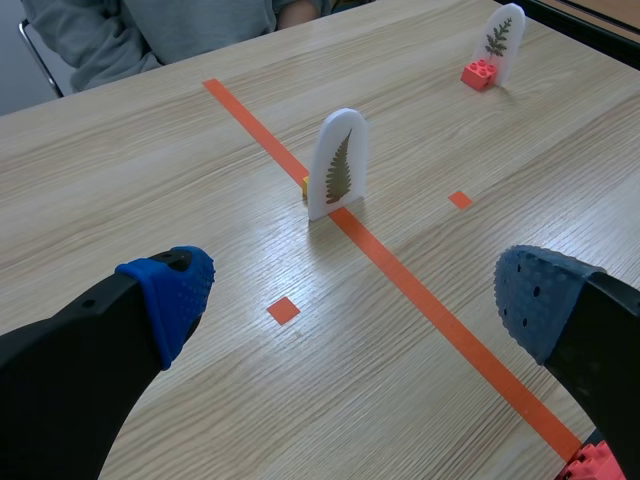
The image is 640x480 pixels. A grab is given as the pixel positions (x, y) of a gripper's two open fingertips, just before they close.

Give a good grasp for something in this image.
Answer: [[298, 159], [373, 127]]

